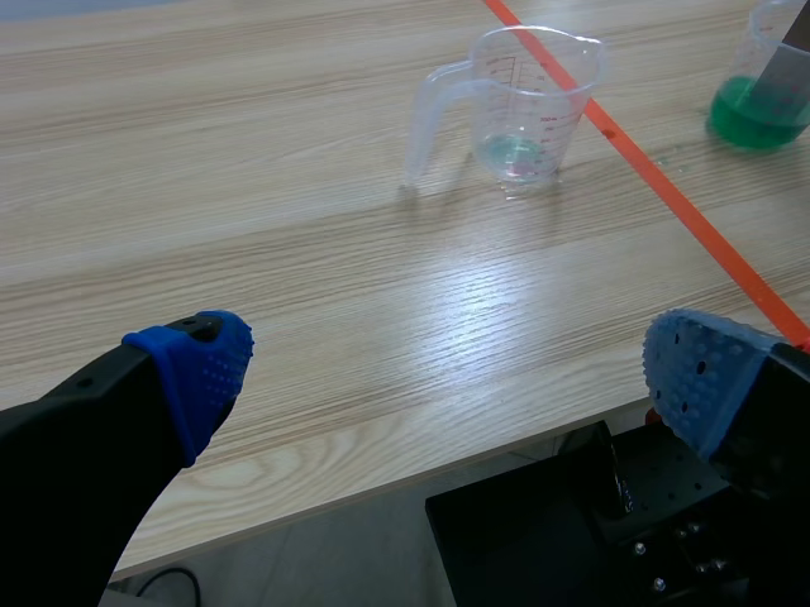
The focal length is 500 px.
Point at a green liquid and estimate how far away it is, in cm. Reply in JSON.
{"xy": [766, 116], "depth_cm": 39.7}
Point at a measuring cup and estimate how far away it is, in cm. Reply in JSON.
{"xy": [527, 113], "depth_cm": 33.2}
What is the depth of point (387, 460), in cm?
26.8
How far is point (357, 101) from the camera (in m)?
0.455
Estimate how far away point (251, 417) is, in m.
0.280
